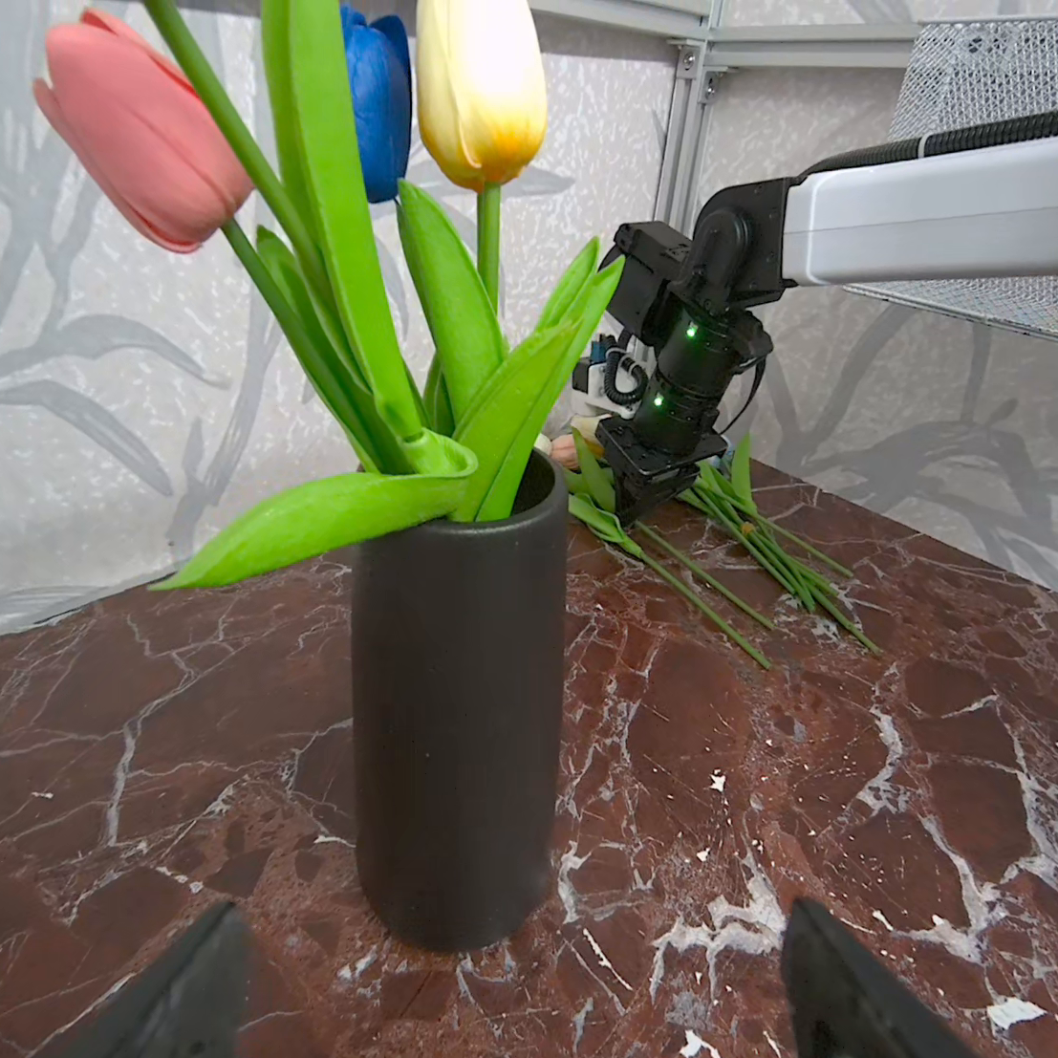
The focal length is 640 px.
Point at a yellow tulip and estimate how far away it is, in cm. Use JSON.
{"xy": [482, 101], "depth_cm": 16.1}
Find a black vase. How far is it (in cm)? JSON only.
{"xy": [456, 587], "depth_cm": 20.0}
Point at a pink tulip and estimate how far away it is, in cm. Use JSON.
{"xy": [118, 101], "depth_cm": 14.7}
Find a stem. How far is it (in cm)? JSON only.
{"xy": [641, 528], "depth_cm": 60.8}
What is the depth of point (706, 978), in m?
0.30
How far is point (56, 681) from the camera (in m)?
0.42
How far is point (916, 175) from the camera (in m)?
0.33
